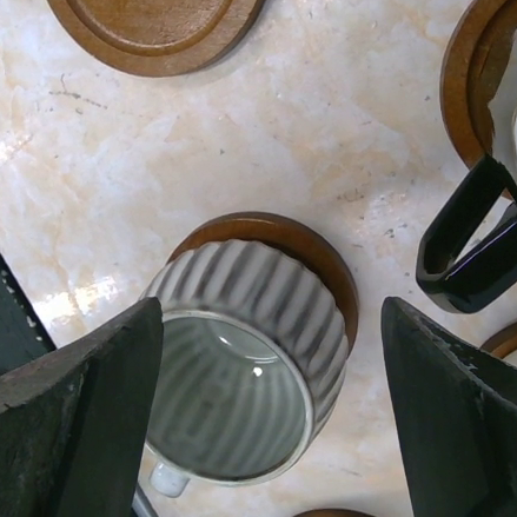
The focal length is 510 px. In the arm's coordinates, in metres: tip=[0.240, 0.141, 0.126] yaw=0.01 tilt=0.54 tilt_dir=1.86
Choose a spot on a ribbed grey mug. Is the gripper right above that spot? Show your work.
Ribbed grey mug: pixel (242, 284)
Spot straight below the gripper: (312, 201)
Gap right in the picture: about -0.020 m
Gap up in the picture: about -0.016 m
Picture right, in the arm's axes = (cos(yaw), sin(yaw)) = (cos(0.01), sin(0.01)) = (1.000, 0.010)
Picture up, in the arm's axes = (-sin(yaw), cos(yaw)) = (-0.010, 1.000)
Move = gap right * picture right + gap up * picture up = -0.020 * (1.000, 0.010) + (-0.016) * (-0.010, 1.000) = (-0.020, -0.016) m
Target = tip + move = (0.240, 0.141) + (-0.020, -0.016) = (0.220, 0.125) m
Length of the move = sqrt((-0.020)^2 + (-0.016)^2) = 0.026 m
Lined up (within 0.02 m)? 0.026 >= 0.02, so no
